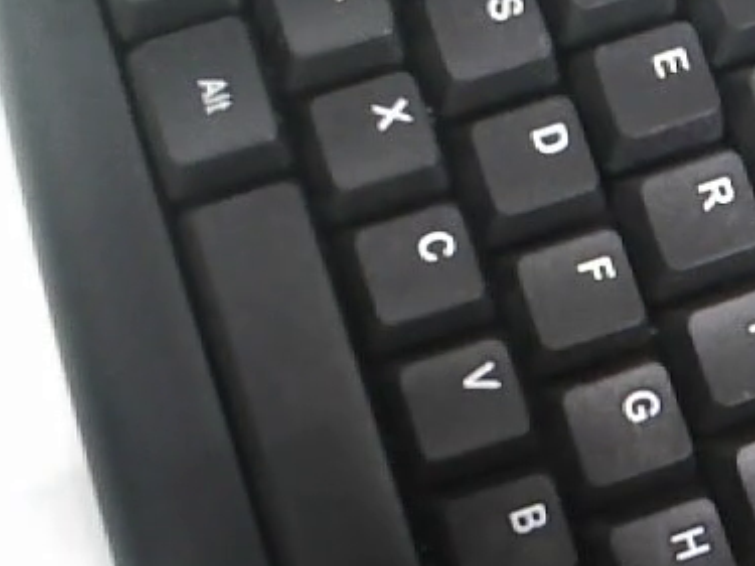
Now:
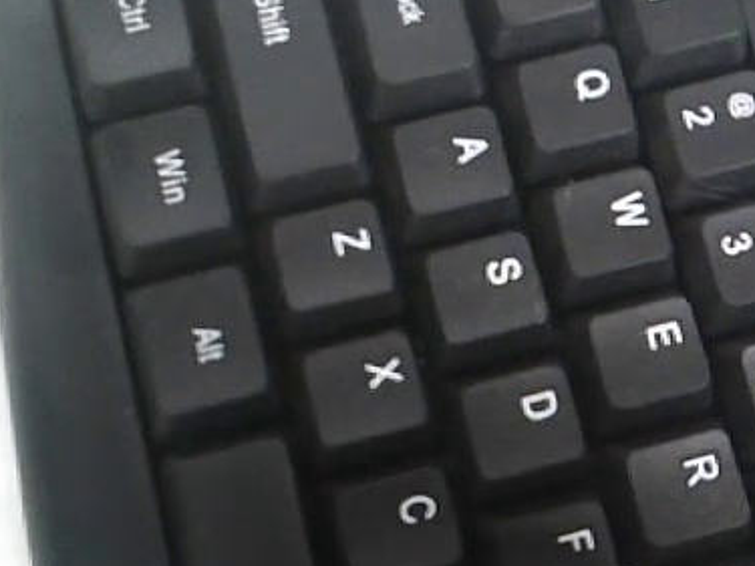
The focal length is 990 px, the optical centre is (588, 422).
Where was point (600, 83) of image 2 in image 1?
out of view
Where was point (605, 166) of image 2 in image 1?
out of view
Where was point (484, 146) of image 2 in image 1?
out of view
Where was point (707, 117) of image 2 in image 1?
out of view
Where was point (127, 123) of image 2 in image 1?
out of view
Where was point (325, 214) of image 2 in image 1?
out of view
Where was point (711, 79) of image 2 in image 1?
out of view
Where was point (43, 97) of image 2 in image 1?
out of view
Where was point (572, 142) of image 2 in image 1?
out of view
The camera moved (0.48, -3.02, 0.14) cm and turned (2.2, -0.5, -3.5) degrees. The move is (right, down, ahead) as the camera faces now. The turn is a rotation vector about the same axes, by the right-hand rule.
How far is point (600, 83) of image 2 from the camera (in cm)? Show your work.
In image 1: out of view, so can't triangulate
Depth ≈ 13.9 cm
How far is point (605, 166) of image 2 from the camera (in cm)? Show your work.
In image 1: out of view, so can't triangulate
Depth ≈ 13.9 cm
